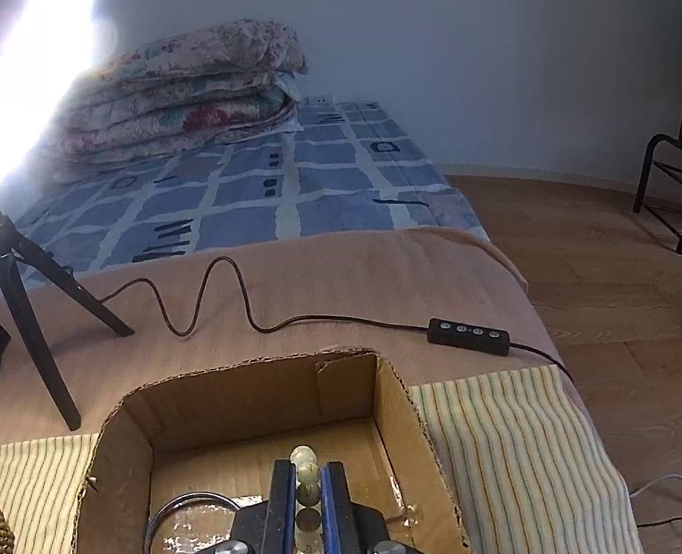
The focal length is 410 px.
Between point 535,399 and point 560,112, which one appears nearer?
point 535,399

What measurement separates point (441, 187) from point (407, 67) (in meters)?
0.96

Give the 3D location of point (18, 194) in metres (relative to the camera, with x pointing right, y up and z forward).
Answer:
(-0.859, 0.286, 0.850)

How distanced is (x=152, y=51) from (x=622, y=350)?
4.272ft

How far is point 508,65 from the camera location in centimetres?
134.7

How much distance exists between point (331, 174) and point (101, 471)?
0.63 meters

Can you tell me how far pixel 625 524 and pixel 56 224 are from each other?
3.222ft

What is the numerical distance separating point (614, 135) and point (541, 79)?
451 millimetres

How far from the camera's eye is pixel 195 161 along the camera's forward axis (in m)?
0.88

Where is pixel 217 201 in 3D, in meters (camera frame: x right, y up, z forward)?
(-0.203, 0.132, 0.660)

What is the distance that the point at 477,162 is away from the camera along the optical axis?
62.20 inches

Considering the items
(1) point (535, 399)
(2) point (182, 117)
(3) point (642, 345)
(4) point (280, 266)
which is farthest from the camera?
(2) point (182, 117)

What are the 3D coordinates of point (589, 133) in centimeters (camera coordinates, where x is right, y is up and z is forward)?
(108.7, 68.9, 147.6)

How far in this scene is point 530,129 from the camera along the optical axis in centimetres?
149.4

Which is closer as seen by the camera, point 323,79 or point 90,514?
point 90,514

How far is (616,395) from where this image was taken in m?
0.67

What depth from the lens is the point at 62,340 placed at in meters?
0.37

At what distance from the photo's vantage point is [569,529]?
0.611 ft

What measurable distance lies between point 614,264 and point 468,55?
0.89 m

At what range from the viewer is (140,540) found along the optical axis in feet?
0.59

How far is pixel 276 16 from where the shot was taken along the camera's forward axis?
4.022 ft

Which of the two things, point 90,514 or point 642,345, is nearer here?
point 90,514

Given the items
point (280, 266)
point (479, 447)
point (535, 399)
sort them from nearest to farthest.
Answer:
point (479, 447) < point (535, 399) < point (280, 266)
